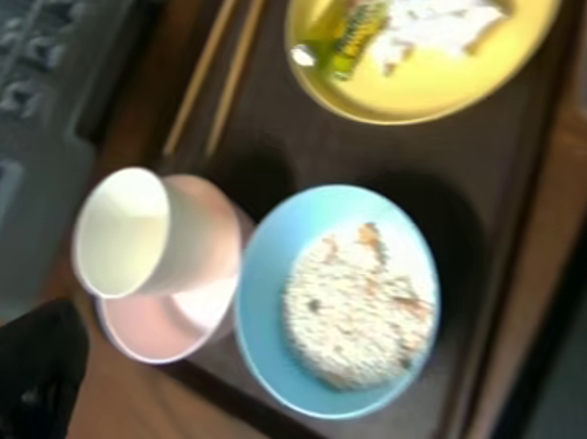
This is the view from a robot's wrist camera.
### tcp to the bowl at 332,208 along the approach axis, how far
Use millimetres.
193 millimeters

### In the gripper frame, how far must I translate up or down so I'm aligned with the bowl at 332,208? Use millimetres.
down by 87 millimeters

